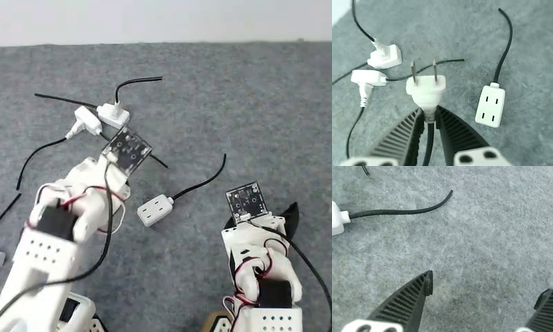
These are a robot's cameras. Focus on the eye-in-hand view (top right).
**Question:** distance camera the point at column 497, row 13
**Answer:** Its depth is about 248 millimeters.

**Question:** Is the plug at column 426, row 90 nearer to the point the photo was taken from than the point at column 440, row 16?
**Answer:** yes

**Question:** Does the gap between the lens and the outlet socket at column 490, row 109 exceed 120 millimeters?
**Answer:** yes

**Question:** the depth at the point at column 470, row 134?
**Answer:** Somewhere near 91 millimeters.

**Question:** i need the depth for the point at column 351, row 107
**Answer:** That's 274 millimeters.

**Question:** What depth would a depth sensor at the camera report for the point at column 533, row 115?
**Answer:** 197 millimeters from the camera.

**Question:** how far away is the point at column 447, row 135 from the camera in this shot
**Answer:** About 92 millimeters.

